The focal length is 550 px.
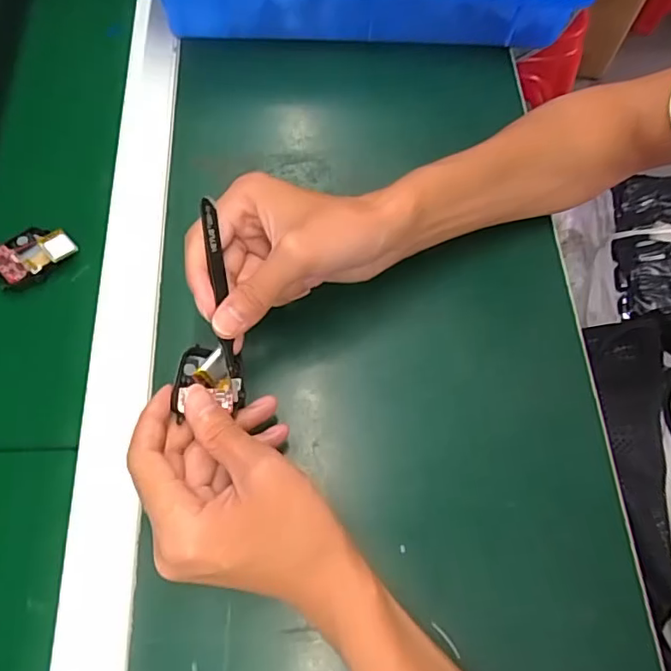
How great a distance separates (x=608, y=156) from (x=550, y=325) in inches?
5.01

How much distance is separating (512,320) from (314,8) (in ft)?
0.985

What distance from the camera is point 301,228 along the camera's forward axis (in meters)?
0.313

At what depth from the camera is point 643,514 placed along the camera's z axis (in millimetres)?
390

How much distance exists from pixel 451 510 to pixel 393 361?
105mm

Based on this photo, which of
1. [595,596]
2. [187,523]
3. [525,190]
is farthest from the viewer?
[525,190]

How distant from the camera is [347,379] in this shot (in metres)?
0.373

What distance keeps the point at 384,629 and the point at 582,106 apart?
36.9cm

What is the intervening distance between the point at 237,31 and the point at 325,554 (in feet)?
1.403

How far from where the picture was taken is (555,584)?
32.0 cm

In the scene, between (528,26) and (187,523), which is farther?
(528,26)

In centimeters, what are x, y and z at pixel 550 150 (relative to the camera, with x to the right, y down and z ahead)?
(15.1, -13.0, 38.3)

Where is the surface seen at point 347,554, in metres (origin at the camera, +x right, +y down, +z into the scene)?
(0.006, 0.109, 0.273)

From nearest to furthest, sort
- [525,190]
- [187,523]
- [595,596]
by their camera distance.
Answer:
1. [187,523]
2. [595,596]
3. [525,190]

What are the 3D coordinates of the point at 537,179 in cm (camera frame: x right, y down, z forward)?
(14.3, -11.0, 38.7)

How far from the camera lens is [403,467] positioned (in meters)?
0.350

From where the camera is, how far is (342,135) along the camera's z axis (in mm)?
455

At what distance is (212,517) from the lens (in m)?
0.259

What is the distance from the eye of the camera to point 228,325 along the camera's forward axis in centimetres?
30.6

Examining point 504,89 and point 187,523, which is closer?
point 187,523

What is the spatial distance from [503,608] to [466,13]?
448mm

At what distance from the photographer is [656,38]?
1488 millimetres

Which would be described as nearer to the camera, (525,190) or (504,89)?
(525,190)
